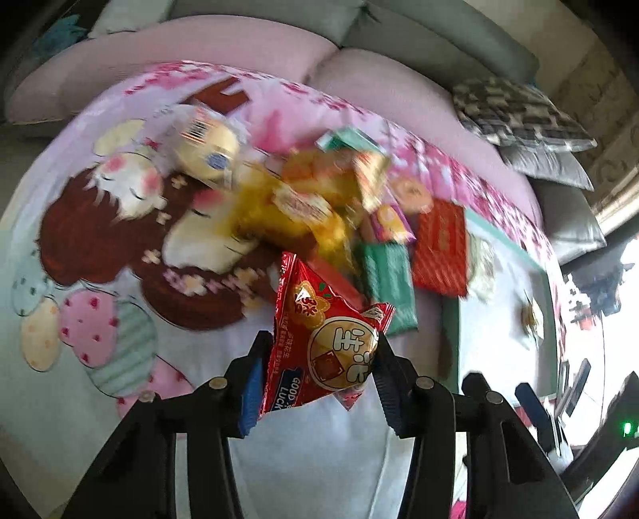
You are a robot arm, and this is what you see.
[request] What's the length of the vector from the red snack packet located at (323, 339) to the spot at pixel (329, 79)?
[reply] ~50.3 cm
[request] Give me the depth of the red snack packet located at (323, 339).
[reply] ~10.1 cm
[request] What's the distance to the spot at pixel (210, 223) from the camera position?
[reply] ~18.6 cm
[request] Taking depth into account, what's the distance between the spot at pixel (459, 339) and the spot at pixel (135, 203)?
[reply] ~30.9 cm
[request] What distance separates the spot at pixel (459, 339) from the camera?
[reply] ~18.4 cm
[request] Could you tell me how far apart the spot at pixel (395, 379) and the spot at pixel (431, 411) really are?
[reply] ~2.0 cm
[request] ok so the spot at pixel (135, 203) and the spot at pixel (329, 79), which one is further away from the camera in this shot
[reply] the spot at pixel (329, 79)
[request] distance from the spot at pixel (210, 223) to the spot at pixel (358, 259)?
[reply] ~12.2 cm
